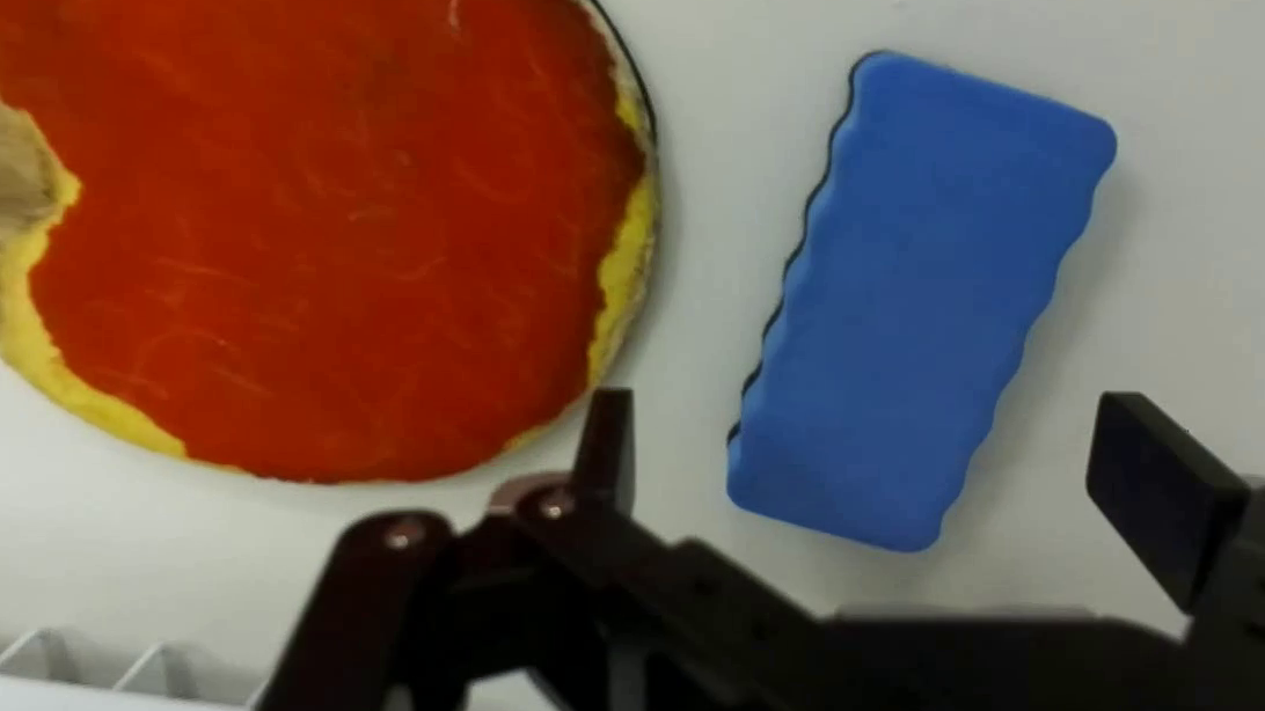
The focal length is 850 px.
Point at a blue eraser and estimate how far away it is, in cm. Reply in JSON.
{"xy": [950, 205], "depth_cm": 17.6}
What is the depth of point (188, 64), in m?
0.17
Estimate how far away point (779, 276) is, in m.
0.20
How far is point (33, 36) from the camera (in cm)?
16.7
